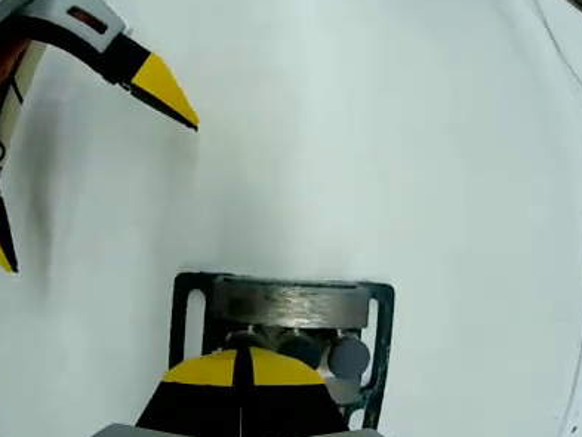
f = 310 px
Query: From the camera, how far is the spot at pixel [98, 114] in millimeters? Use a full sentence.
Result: By my estimate, the spot at pixel [98, 114] is 202mm from the camera.
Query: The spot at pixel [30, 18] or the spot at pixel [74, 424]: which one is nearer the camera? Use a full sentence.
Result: Of the spot at pixel [30, 18] and the spot at pixel [74, 424], the lower depth value goes to the spot at pixel [30, 18].
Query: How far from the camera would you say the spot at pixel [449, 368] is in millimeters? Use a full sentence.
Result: The photo places the spot at pixel [449, 368] at a depth of 190mm.
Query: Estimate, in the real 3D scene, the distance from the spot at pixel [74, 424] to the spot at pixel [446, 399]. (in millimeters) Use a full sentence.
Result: A straight line from the spot at pixel [74, 424] to the spot at pixel [446, 399] would be 278mm long.
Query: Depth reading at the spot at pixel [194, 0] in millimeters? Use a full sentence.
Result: From the lens, the spot at pixel [194, 0] is about 230mm away.
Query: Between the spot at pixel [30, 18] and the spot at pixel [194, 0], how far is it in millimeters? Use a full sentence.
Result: Measured in 3D, the distance from the spot at pixel [194, 0] to the spot at pixel [30, 18] is 176mm.
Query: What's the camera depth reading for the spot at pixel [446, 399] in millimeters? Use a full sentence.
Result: From the viewpoint of this photo, the spot at pixel [446, 399] is 186mm away.
